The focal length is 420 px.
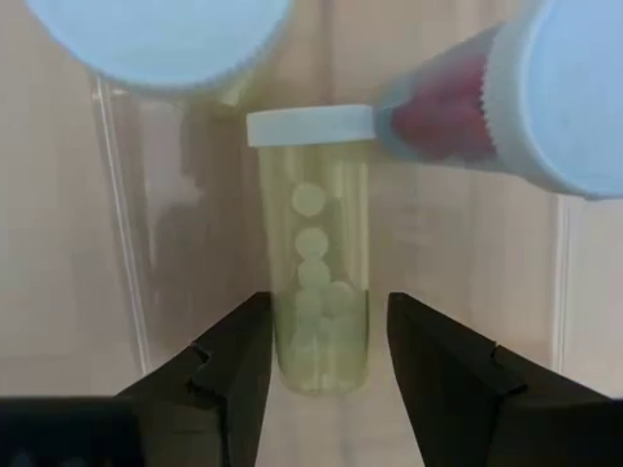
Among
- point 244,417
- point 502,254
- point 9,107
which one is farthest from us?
point 502,254

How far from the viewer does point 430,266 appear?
4.63 inches

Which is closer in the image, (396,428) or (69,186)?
(69,186)

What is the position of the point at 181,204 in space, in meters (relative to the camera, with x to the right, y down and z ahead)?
(-0.033, -0.007, 0.105)

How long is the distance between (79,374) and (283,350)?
58 millimetres

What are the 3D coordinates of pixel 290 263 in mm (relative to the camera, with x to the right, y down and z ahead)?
(-5, 6, 89)

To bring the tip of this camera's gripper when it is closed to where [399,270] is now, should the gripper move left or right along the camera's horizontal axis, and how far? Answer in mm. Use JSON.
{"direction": "right", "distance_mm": 18}

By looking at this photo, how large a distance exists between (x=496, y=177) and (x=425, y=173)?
0.066ft

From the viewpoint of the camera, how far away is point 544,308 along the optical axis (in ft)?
0.413

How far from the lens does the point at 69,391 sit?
11.0 cm

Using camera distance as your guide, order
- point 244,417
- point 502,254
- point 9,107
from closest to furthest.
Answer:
point 244,417 → point 9,107 → point 502,254

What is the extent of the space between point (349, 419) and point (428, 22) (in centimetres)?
11.0

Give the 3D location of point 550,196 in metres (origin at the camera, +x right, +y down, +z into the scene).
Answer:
(0.066, -0.010, 0.119)

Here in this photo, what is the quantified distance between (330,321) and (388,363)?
0.038m

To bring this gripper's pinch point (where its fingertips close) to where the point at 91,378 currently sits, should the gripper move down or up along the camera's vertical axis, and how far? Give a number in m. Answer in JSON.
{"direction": "down", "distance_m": 0.020}

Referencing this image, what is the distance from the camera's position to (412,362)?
0.090 meters

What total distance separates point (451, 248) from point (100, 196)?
0.304 ft

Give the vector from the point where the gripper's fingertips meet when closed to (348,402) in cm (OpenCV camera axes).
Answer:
(0.4, 3.0, 1.3)

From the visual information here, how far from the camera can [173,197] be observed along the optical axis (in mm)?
104

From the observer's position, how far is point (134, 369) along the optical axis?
0.111m

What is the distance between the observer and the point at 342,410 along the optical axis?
0.122 meters

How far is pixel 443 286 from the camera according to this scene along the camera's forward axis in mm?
119

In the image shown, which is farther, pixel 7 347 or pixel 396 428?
pixel 396 428

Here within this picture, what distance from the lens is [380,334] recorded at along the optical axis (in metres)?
0.118

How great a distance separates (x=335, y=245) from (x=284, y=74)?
45mm

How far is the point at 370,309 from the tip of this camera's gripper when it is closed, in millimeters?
13

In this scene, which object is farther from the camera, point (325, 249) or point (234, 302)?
point (234, 302)
